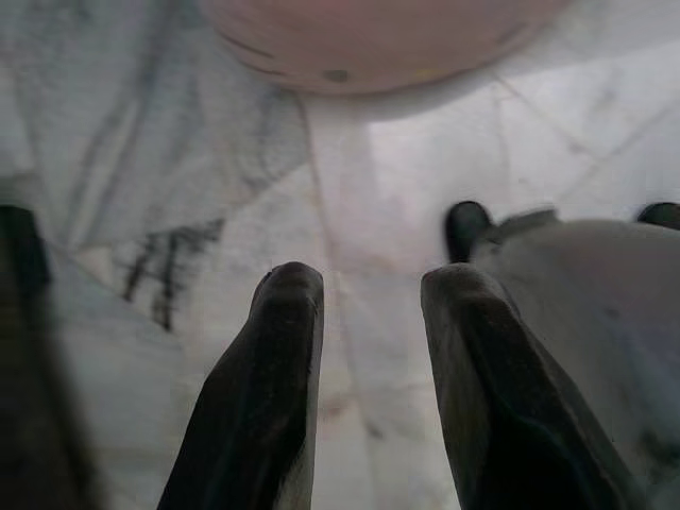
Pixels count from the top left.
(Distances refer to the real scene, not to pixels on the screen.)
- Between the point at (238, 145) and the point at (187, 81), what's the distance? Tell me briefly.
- roughly 0.12 m
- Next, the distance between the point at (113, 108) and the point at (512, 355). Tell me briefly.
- Best guess: 0.72 m.
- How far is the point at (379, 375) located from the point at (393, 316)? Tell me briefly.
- Somewhere around 0.09 m.
